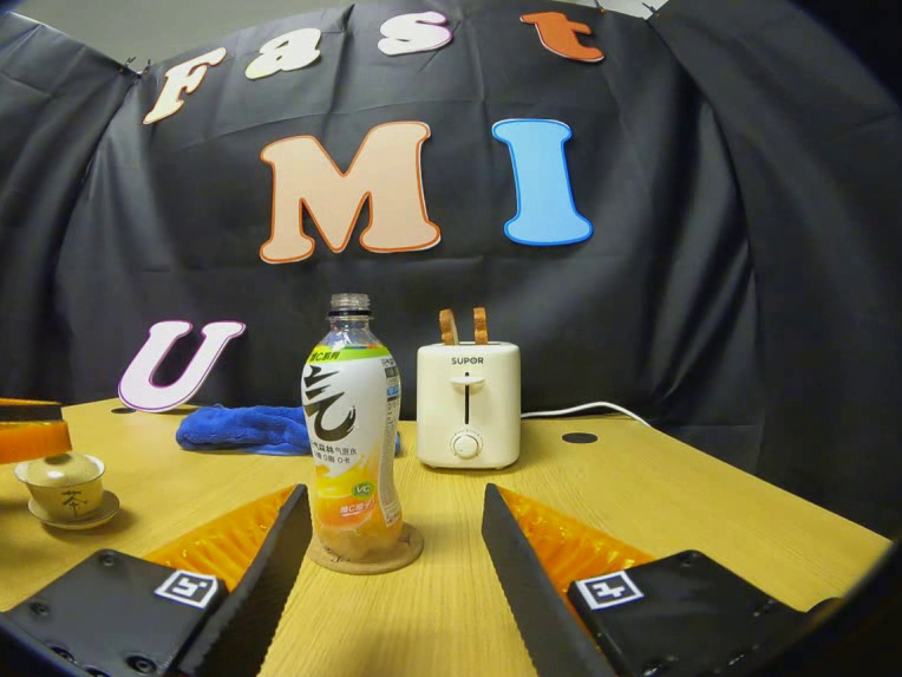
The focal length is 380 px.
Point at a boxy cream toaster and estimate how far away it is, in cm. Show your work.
Pixel: (466, 404)
Opposite edges: (417, 405), (520, 405)
Size in the image = 520 - 417 = 103 px
True size ≈ 12.3 cm
Depth = focal length * true size / size in the image = 380 * 12.3 / 103 = 45.4 cm
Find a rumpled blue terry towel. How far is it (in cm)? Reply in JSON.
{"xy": [240, 428], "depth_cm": 46.9}
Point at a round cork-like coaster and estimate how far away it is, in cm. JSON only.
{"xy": [366, 557], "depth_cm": 22.8}
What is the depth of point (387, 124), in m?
0.735
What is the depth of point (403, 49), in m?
0.733
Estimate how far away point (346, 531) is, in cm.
22.2
